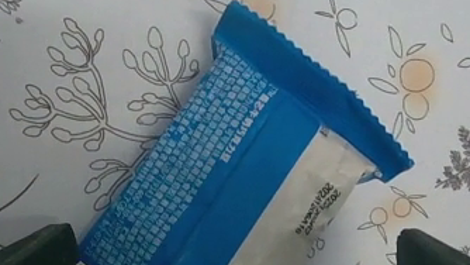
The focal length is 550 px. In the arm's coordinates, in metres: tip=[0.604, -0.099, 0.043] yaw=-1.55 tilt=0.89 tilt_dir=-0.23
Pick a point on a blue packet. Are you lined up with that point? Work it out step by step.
Blue packet: pixel (217, 220)
Where the gripper would land, going straight down: (234, 239)
Error right in the picture ≈ -0.006 m
Error up in the picture ≈ 0.005 m
Picture right, in the arm's axes = (cos(yaw), sin(yaw)) = (cos(-1.55), sin(-1.55)) = (0.021, -1.000)
Picture up, in the arm's axes = (-sin(yaw), cos(yaw)) = (1.000, 0.021)
Move = error right × picture right + error up × picture up = -0.006 × (0.021, -1.000) + 0.005 × (1.000, 0.021) = (0.005, 0.006) m
Target = tip + move = (0.604, -0.099) + (0.005, 0.006) = (0.609, -0.093) m
Distance to move = √(0.005² + 0.006²) = 0.008 m
Lined up (within 0.02 m)? 0.008 < 0.02, so yes
